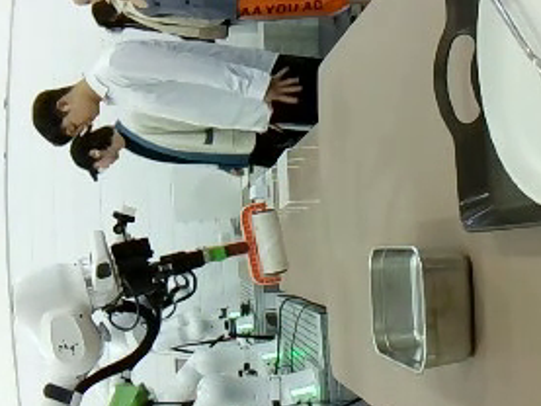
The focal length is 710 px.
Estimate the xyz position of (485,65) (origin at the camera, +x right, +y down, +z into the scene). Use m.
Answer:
(0.180, -0.118, 0.574)

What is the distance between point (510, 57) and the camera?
54.2 centimetres

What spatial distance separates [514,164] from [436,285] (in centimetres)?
16.8

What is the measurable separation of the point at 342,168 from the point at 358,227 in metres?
0.14

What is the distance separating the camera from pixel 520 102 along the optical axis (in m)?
0.53

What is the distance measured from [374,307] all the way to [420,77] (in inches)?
10.93

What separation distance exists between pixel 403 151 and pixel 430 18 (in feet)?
0.60

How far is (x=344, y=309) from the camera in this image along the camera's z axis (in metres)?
1.19

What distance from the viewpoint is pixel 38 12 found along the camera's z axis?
4.30 metres

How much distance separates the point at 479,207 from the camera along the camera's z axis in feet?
2.03

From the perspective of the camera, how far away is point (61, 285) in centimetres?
106.2

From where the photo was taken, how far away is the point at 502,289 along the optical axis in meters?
0.61

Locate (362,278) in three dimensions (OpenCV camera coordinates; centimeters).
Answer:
(13.9, 11.5, 107.3)

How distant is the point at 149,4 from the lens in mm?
2943

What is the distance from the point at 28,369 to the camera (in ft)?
13.73

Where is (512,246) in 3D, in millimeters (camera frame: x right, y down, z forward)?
(211, 38, 594)
